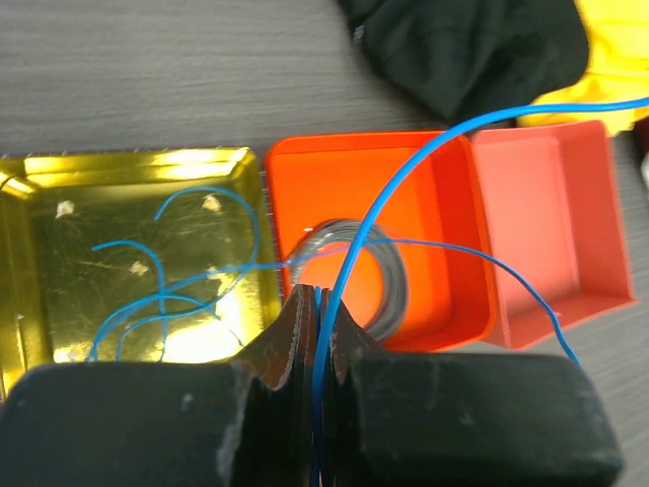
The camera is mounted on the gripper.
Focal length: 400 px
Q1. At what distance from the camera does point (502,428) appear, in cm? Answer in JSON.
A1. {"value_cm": 3.0}

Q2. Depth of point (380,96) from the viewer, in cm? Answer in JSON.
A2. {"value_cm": 38.3}

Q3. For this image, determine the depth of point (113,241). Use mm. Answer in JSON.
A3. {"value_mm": 288}

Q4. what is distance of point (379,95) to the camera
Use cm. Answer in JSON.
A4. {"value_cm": 38.3}

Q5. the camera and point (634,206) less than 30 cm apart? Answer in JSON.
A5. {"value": false}

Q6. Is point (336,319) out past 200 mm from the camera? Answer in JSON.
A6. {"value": false}

